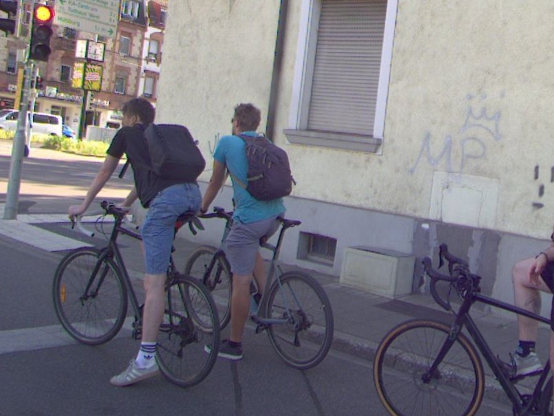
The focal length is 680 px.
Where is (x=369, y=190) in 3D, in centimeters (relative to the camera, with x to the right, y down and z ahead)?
(113, -20, 816)

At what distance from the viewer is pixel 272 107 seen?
911cm

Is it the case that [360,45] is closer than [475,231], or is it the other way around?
[475,231]

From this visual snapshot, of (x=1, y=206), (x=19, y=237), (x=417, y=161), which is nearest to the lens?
(x=417, y=161)

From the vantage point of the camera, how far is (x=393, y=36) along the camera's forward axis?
7.91 meters

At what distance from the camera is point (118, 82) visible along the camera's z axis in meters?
69.4

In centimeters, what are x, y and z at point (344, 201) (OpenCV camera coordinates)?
(85, -8, 839)

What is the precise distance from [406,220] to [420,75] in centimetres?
163

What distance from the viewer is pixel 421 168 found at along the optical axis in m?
7.66

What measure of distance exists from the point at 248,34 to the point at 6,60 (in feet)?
186

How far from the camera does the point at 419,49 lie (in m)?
7.69

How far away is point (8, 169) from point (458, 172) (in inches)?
678

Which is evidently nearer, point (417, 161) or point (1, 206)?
point (417, 161)

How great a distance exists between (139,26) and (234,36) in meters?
62.2

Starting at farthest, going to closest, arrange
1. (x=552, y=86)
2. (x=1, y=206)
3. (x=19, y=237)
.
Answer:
(x=1, y=206), (x=19, y=237), (x=552, y=86)

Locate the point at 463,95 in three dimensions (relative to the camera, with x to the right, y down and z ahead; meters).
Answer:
(2.07, -1.20, 7.29)

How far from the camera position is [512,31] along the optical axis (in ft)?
22.5

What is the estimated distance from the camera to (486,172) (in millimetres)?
7093

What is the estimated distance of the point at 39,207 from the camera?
13012 millimetres

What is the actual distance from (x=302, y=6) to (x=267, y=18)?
65 centimetres

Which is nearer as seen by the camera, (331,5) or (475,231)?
(475,231)

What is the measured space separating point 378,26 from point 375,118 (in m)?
1.11

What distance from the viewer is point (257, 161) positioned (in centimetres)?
516
